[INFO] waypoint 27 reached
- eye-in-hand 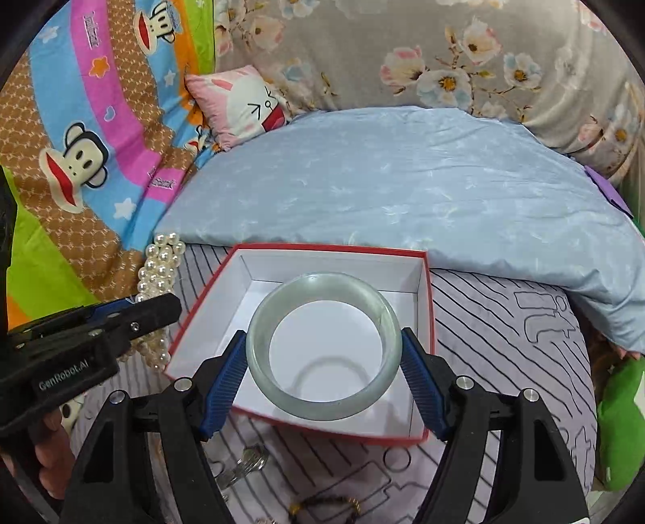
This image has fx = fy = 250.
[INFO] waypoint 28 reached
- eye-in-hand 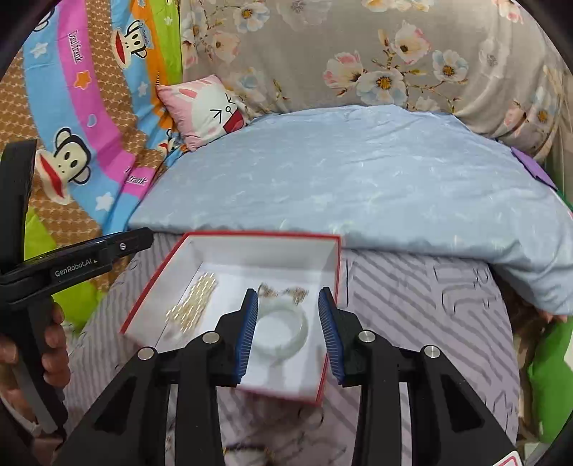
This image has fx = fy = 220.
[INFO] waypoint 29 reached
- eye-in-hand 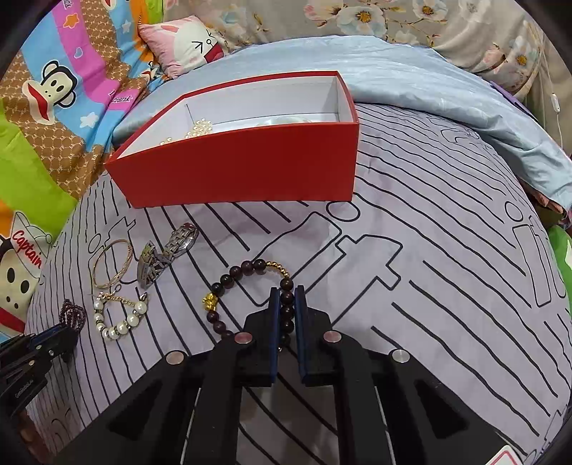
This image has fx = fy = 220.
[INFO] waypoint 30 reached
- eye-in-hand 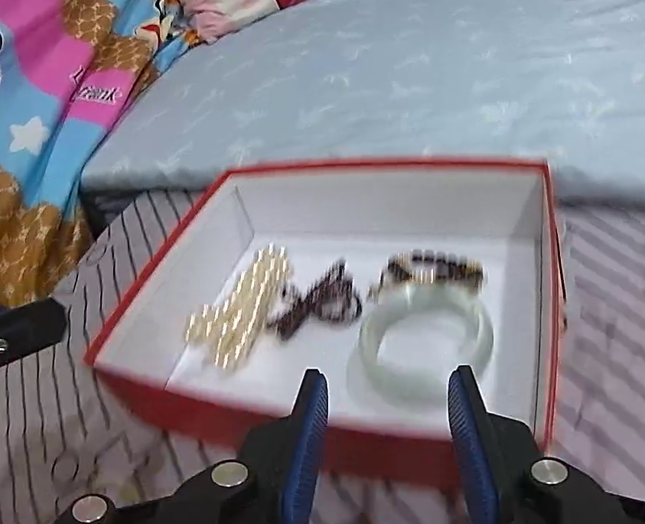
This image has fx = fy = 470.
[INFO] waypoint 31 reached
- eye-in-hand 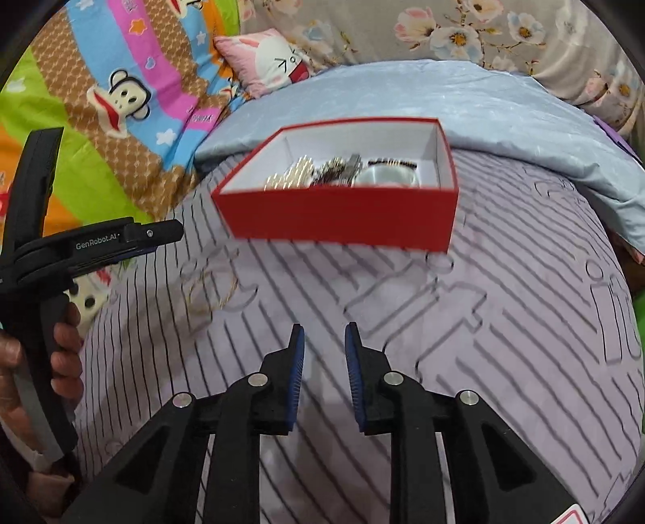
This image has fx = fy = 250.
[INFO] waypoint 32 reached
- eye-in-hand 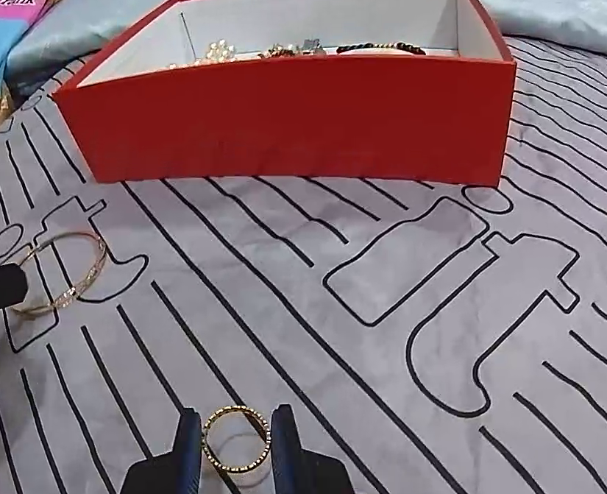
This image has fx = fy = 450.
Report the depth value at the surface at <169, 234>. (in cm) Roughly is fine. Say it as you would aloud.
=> twenty-one centimetres
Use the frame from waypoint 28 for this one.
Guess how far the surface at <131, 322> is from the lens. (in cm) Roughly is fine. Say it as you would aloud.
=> twenty-one centimetres
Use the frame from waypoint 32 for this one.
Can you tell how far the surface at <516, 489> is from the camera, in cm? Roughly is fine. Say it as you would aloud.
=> twelve centimetres
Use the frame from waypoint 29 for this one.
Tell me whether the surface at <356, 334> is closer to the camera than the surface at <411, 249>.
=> yep
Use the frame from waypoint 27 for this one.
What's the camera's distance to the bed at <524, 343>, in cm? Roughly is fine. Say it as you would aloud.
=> twenty centimetres
